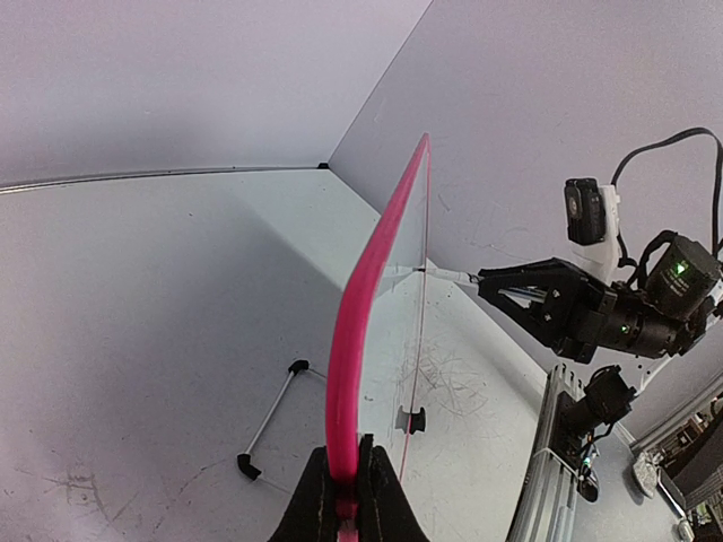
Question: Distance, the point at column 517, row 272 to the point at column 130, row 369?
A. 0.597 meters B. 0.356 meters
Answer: B

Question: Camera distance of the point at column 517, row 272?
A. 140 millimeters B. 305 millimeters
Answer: B

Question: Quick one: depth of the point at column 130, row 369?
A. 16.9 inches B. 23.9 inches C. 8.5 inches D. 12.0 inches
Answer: D

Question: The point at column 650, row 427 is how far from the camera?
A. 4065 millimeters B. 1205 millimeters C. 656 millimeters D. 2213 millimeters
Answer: C

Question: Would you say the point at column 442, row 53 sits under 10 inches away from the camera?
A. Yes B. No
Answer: B

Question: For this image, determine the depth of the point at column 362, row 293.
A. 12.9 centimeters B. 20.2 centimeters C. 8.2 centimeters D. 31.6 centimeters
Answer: C

